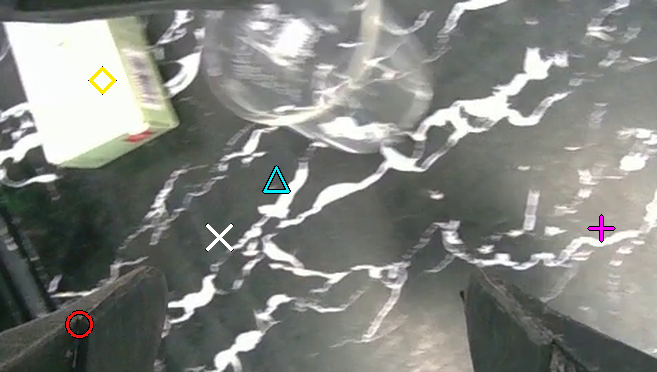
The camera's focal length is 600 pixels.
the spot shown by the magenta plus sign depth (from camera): 24.6 cm
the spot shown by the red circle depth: 10.2 cm
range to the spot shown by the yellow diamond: 29.1 cm
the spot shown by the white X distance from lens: 30.3 cm
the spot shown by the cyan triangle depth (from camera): 29.5 cm
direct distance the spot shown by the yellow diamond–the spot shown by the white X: 9.4 cm
